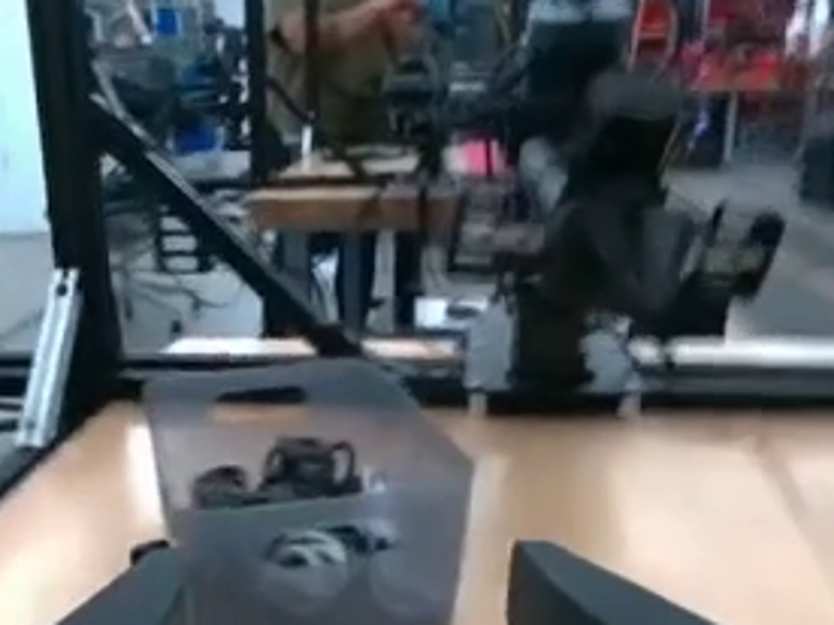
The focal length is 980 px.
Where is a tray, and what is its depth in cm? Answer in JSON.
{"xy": [309, 526], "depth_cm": 42.0}
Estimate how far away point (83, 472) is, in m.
0.645
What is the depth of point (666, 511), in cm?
55.0
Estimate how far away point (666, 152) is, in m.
0.551
